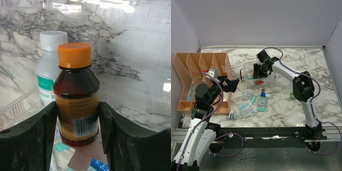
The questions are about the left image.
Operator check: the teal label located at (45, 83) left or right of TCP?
left
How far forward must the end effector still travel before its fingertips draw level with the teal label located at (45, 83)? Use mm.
20
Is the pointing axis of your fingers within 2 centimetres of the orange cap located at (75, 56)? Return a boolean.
false
